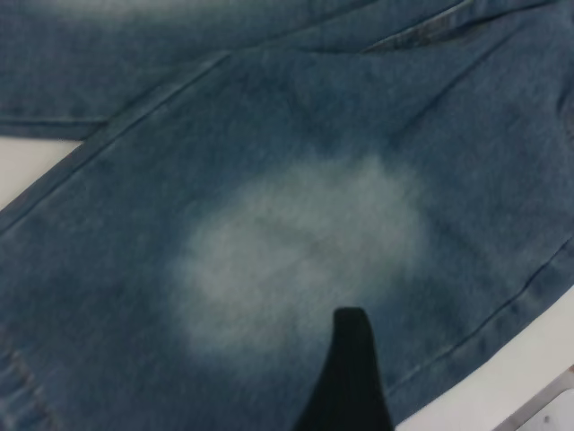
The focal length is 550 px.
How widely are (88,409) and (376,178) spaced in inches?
6.67

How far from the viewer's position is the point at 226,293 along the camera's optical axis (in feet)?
0.83

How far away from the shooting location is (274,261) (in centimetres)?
25.8

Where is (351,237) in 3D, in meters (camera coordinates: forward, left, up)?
(0.272, -0.029, -0.008)

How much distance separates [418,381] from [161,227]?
0.502ft

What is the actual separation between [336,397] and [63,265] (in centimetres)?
17.9

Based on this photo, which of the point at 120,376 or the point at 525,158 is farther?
the point at 525,158

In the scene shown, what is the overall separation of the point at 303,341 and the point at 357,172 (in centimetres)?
8.8

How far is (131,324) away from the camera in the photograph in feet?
0.78

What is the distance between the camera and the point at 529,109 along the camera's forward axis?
317mm

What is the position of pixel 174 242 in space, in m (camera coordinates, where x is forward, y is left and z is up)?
(0.249, 0.054, -0.009)

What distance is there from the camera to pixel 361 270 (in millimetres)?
273

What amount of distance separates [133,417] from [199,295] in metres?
0.06

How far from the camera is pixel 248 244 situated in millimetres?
258

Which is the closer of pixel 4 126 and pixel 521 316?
pixel 4 126

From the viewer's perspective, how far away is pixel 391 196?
28.4 centimetres

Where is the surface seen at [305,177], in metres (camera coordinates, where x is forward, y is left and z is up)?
(0.268, -0.006, 0.022)

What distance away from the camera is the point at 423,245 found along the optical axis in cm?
29.1

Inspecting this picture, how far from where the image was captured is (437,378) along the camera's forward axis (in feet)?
0.96

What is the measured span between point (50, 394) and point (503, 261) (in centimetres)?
23.9

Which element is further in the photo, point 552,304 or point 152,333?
point 552,304
